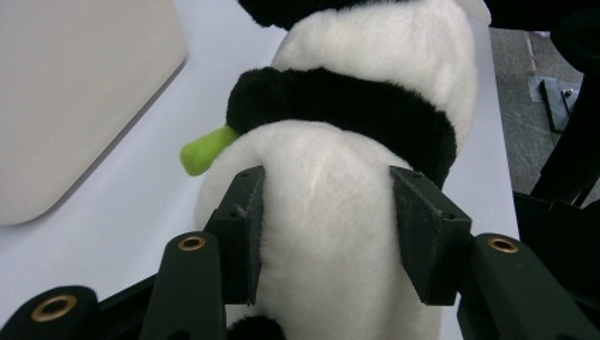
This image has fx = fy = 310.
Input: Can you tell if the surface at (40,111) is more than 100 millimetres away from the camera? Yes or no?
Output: Yes
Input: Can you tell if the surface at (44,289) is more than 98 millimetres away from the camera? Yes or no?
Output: Yes
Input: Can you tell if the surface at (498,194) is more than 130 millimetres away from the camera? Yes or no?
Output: Yes
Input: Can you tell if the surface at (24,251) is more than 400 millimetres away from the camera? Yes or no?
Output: No
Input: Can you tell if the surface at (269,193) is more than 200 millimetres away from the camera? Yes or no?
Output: No
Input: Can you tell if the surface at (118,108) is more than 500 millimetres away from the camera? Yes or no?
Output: No
